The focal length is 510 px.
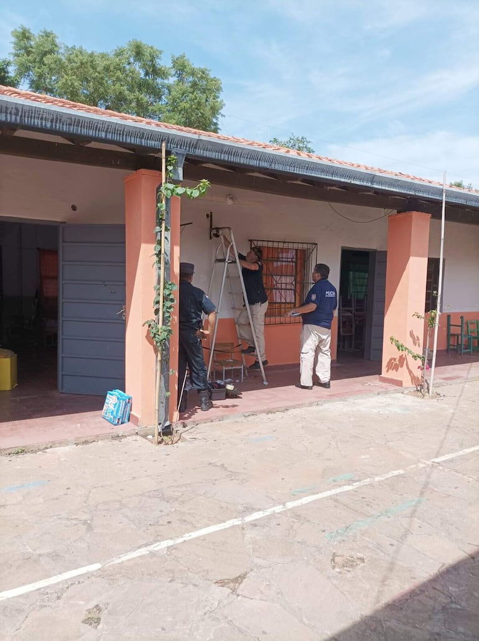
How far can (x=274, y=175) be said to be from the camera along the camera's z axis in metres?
6.32

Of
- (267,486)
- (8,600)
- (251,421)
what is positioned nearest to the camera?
(8,600)

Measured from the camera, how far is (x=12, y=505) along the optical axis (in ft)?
12.0

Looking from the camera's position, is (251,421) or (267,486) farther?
(251,421)

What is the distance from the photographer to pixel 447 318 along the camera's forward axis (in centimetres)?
1180

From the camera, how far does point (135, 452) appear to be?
479 centimetres

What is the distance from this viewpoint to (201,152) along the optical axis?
5086 millimetres

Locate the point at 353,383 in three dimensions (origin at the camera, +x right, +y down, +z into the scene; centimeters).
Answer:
(182, 100, 809)

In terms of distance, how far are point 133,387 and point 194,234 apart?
9.71 feet

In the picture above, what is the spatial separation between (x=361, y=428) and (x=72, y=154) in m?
4.26

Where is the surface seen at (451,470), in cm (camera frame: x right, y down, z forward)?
(192, 136, 456)

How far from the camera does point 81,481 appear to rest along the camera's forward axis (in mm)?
4070

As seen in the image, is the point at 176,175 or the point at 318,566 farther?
the point at 176,175

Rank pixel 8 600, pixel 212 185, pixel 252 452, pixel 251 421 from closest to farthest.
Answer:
1. pixel 8 600
2. pixel 252 452
3. pixel 251 421
4. pixel 212 185

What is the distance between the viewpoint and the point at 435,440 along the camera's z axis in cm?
544

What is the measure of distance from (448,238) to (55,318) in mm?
8982

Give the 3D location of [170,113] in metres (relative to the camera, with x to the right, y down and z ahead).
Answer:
(-3.23, -9.62, 23.50)

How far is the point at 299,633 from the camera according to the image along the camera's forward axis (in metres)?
2.43

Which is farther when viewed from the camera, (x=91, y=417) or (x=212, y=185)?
(x=212, y=185)

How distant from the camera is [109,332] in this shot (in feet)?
21.3

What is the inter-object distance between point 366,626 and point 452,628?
43cm

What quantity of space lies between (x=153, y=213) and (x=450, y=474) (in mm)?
3733

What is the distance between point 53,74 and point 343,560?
82.1 ft
